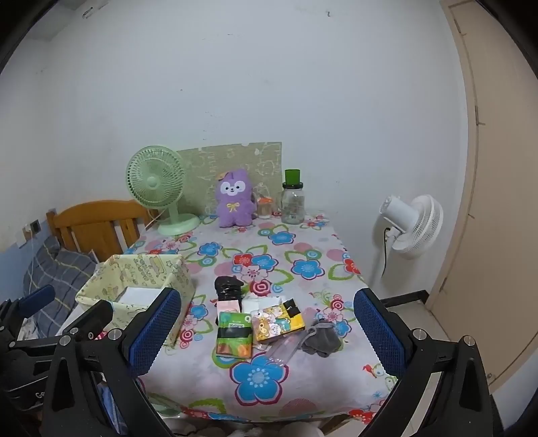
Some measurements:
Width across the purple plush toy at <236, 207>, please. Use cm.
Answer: 13 cm.
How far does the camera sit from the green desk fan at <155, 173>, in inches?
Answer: 22 in.
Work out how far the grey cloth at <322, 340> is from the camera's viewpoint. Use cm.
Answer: 27 cm.
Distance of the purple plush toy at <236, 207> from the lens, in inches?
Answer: 28 in.
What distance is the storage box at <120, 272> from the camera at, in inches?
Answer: 15 in.
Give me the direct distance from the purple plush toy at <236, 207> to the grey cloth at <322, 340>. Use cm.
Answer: 54 cm.
